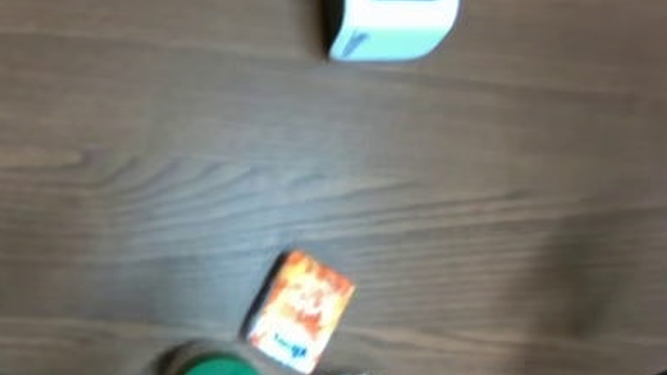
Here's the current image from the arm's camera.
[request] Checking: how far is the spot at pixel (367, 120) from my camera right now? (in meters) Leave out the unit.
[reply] 0.468
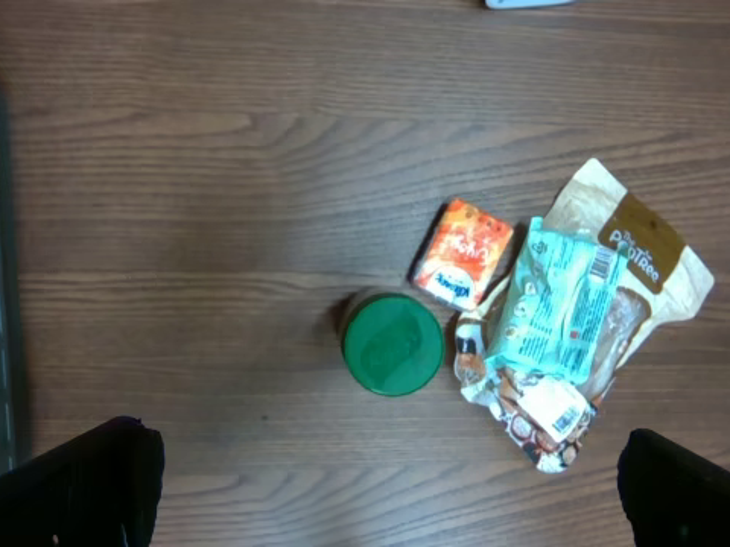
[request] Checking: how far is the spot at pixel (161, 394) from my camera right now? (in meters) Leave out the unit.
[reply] 0.390
